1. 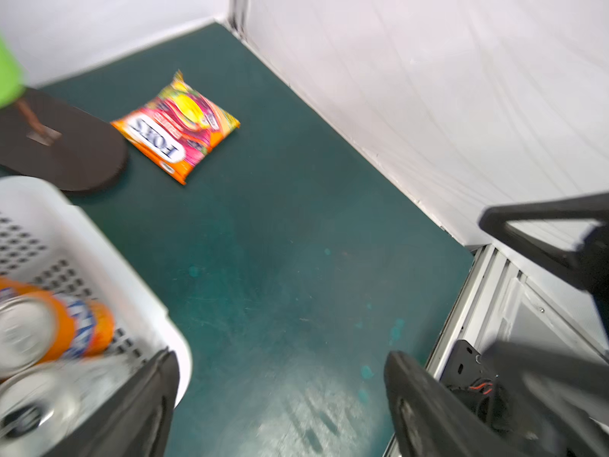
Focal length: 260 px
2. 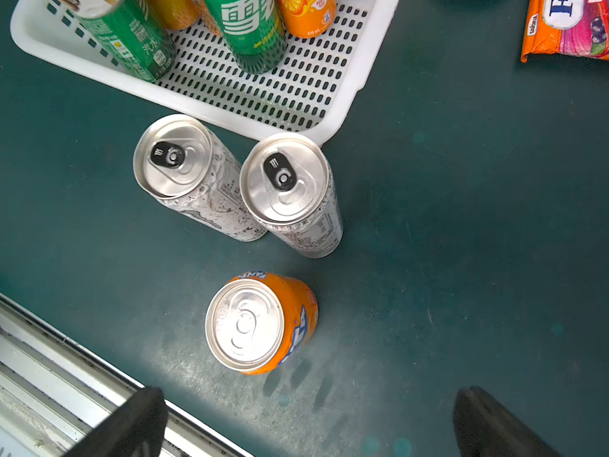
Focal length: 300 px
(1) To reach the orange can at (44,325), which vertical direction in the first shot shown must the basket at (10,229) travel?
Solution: Down
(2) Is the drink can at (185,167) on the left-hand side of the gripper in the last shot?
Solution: Yes
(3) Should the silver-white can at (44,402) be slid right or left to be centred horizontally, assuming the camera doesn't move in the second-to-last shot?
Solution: Right
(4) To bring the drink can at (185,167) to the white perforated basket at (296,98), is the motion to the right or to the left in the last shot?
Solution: Right
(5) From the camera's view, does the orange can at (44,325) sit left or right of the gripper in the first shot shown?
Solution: Left
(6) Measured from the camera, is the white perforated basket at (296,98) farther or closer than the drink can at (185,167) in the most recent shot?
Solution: Farther
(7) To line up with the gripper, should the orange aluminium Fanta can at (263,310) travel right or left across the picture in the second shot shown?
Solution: Right
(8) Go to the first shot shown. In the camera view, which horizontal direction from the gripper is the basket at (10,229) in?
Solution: Left
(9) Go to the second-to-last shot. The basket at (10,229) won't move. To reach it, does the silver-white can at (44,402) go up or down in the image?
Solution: Up
